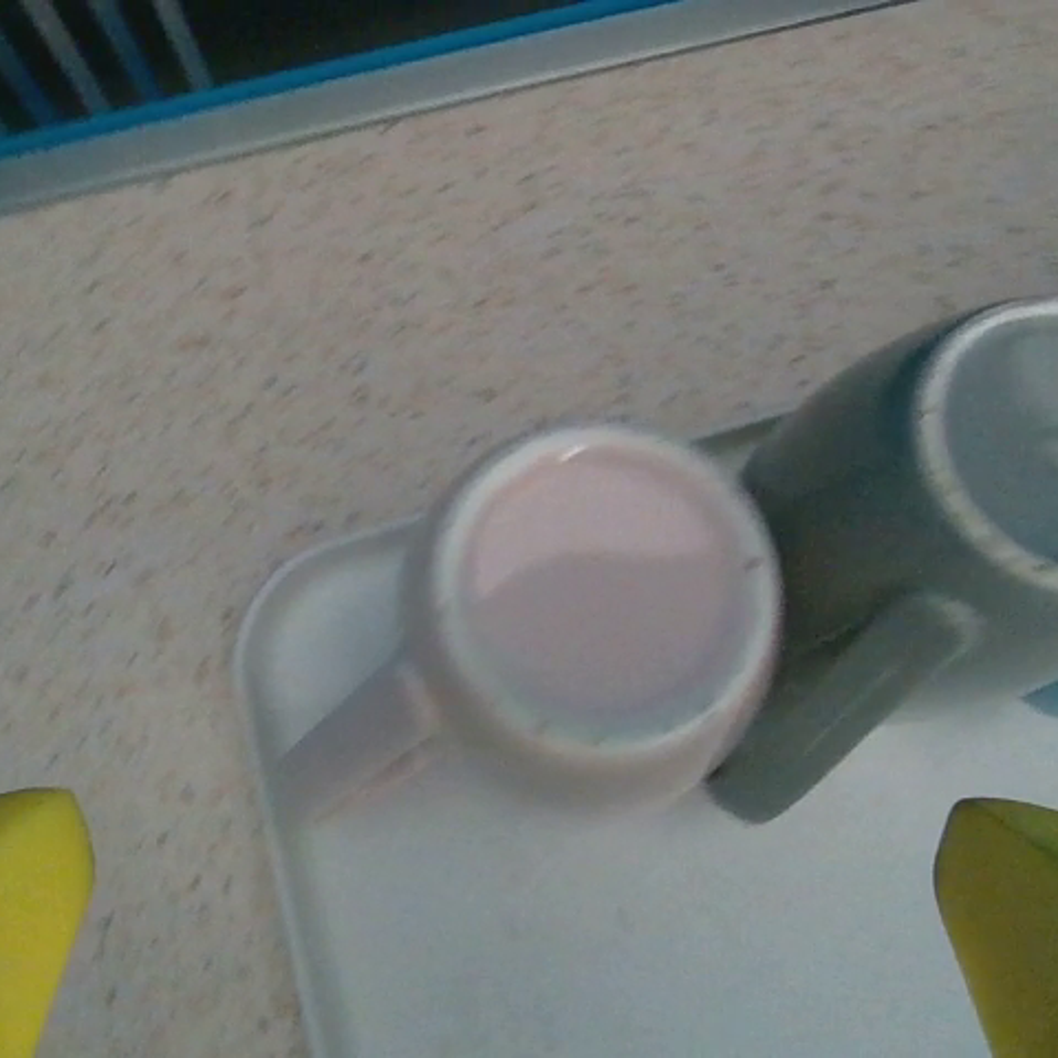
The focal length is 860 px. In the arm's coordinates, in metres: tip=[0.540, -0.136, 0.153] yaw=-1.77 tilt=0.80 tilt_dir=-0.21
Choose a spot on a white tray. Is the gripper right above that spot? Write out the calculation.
White tray: pixel (466, 924)
Spot straight below the gripper: (509, 830)
Error right in the picture ~ -0.011 m
Error up in the picture ~ -0.023 m
Picture right, in the arm's axes = (cos(yaw), sin(yaw)) = (cos(-1.77), sin(-1.77)) = (-0.198, -0.980)
Picture up, in the arm's axes = (-sin(yaw), cos(yaw)) = (0.980, -0.198)
Move = error right * picture right + error up * picture up = -0.011 * (-0.198, -0.980) + (-0.023) * (0.980, -0.198) = (-0.020, 0.015) m
Target = tip + move = (0.540, -0.136) + (-0.020, 0.015) = (0.520, -0.121) m
Length of the move = sqrt((-0.020)**2 + 0.015**2) = 0.025 m
Lined up (within 0.02 m)? 0.025 >= 0.02, so no
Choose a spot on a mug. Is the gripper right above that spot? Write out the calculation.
Mug: pixel (979, 501)
Spot straight below the gripper: (509, 830)
Error right in the picture ~ 0.074 m
Error up in the picture ~ 0.051 m
Picture right, in the arm's axes = (cos(yaw), sin(yaw)) = (cos(-1.77), sin(-1.77)) = (-0.198, -0.980)
Picture up, in the arm's axes = (-sin(yaw), cos(yaw)) = (0.980, -0.198)
Move = error right * picture right + error up * picture up = 0.074 * (-0.198, -0.980) + 0.051 * (0.980, -0.198) = (0.035, -0.083) m
Target = tip + move = (0.540, -0.136) + (0.035, -0.083) = (0.575, -0.219) m
Length of the move = sqrt(0.035**2 + (-0.083)**2) = 0.090 m
Lined up (within 0.02 m)? 0.090 >= 0.02, so no
